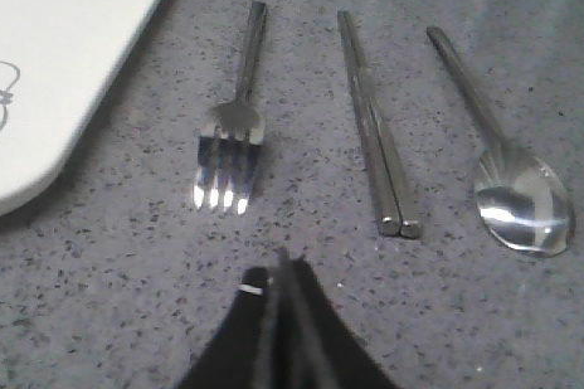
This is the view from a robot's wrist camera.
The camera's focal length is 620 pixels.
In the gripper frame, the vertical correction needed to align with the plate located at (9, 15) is 23 mm up.
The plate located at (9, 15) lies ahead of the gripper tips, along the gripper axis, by 205 mm.
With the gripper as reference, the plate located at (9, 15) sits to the left.
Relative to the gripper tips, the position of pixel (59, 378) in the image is lower.
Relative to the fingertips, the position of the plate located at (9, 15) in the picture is higher.
